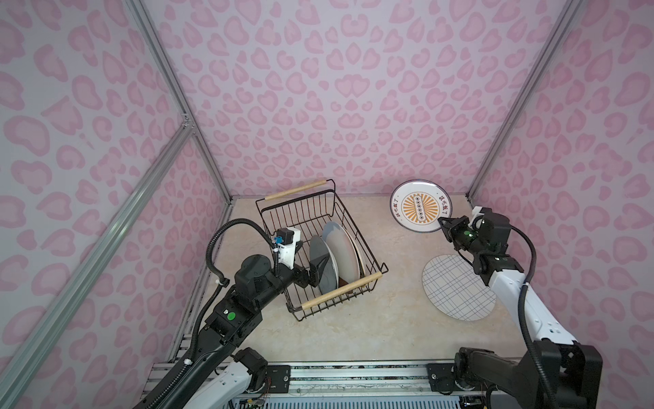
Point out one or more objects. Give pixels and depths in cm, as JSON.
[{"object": "white star cartoon plate", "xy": [361, 265], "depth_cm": 78.4}, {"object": "pastel abstract pattern plate", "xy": [343, 246], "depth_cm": 81.4}, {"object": "aluminium base rail", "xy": [372, 379], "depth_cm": 75.6}]
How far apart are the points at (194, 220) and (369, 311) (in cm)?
75.3
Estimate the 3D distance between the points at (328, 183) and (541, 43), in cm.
80.9
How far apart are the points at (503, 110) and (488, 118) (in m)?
0.05
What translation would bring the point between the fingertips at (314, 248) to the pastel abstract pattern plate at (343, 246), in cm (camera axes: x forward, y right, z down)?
13.4, 8.0, 0.9
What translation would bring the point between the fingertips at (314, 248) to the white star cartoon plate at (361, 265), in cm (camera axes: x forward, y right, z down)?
10.5, 13.4, 6.4
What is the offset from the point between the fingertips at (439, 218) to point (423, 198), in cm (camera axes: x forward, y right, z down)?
4.1, -3.9, -6.9
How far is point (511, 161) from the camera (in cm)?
99.7
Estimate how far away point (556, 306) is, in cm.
80.1
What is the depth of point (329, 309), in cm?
86.7
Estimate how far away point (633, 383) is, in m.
0.60
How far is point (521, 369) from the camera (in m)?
0.44
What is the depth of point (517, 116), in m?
0.93
